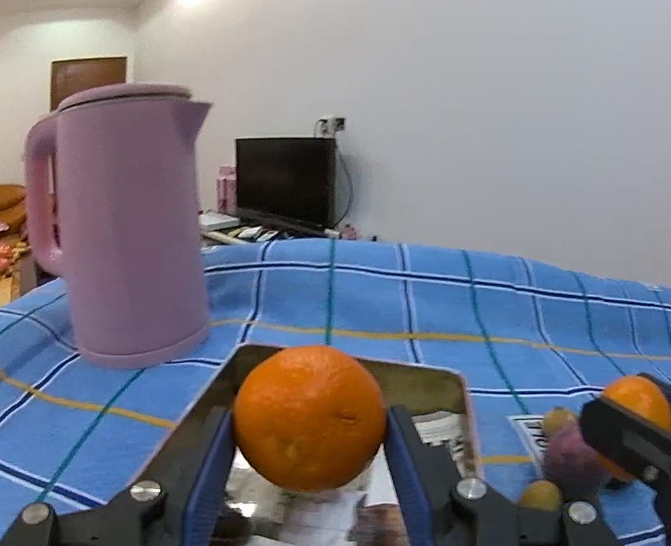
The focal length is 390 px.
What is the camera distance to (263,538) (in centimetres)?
15.3

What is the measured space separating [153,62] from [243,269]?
3812mm

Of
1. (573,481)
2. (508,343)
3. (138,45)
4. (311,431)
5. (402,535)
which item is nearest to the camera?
(311,431)

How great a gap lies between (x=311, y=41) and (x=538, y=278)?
196.3 centimetres

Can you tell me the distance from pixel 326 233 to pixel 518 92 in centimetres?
107.5

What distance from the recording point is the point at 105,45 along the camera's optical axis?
3197mm

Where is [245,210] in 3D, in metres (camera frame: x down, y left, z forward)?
(-0.388, 0.543, 2.297)

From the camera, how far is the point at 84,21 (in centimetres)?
291.2

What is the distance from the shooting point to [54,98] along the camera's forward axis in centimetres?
296.2

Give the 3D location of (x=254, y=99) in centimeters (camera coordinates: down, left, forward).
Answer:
(-112.1, 49.5, 225.7)

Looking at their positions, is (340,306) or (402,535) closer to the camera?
(402,535)

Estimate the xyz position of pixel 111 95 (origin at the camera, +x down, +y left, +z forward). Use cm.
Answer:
(-13.6, 16.0, 22.9)

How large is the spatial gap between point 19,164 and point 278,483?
4.408 m

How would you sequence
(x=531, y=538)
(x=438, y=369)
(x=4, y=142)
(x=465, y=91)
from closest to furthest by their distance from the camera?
(x=531, y=538)
(x=438, y=369)
(x=465, y=91)
(x=4, y=142)

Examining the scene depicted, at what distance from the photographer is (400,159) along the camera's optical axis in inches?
66.65

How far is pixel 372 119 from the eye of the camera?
1747 millimetres

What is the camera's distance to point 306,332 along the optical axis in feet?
1.200

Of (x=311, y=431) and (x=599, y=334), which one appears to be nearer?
(x=311, y=431)

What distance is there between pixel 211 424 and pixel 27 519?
59 mm

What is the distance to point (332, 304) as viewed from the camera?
0.391 metres

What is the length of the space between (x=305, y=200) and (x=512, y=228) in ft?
3.347

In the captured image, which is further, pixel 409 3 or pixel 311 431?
pixel 409 3

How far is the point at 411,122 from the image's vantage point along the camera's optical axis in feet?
5.293
